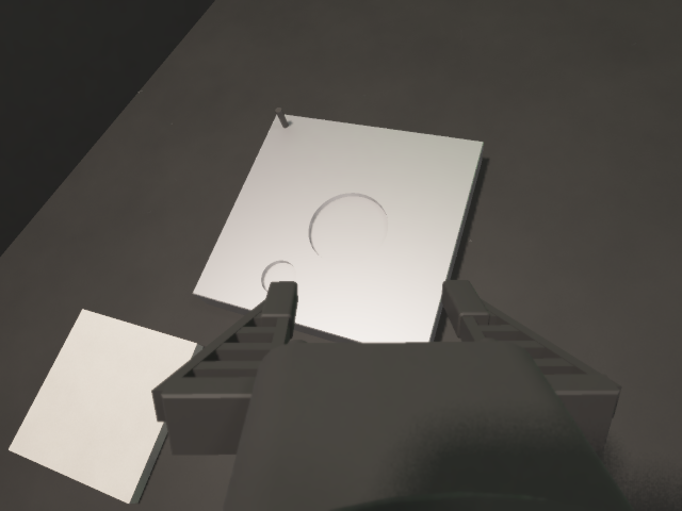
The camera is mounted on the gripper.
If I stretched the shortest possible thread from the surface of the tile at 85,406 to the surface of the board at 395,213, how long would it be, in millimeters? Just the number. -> 24
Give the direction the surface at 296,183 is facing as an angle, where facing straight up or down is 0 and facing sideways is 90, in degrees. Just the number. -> 0
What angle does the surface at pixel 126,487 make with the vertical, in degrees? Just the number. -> 90
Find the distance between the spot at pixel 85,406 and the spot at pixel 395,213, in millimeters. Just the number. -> 206
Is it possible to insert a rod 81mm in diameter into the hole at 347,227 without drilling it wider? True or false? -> false
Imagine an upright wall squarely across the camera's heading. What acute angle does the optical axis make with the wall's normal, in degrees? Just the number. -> 63
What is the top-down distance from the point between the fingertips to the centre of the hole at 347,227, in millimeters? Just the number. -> 80
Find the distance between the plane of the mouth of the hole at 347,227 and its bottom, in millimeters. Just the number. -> 4
